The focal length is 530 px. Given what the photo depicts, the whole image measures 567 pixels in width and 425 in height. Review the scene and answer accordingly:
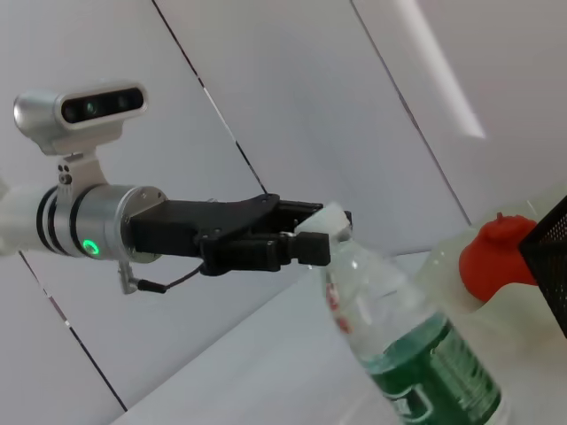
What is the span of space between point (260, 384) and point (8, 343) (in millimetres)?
424

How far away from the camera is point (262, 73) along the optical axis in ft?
2.73

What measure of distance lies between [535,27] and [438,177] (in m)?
0.22

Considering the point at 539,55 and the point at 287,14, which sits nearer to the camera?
the point at 539,55

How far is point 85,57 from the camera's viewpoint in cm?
88.2

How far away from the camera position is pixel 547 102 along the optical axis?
523 mm

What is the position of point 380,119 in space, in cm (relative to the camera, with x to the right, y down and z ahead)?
(11.8, -12.3, 69.8)

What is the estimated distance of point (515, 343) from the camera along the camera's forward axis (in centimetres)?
43.8

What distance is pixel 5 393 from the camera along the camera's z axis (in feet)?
2.65

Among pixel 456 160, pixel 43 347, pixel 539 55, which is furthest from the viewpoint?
pixel 43 347

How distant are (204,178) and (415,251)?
15.61 inches

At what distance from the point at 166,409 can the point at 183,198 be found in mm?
356

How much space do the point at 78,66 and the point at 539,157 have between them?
702mm

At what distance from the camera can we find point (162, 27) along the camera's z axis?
94.0 centimetres

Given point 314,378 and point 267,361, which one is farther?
point 267,361

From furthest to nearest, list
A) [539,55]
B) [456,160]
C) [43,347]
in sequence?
[43,347]
[456,160]
[539,55]

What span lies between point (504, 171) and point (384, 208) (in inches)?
8.39

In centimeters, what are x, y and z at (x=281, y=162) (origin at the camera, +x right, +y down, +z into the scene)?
(-1.4, -8.8, 91.8)

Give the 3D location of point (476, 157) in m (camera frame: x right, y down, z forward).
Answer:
(0.214, -0.065, 0.618)

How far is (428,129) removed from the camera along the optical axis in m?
0.65

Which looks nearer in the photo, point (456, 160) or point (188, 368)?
point (456, 160)

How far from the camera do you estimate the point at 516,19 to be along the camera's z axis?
19.90 inches

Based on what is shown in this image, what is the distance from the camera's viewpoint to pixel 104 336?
87.4cm
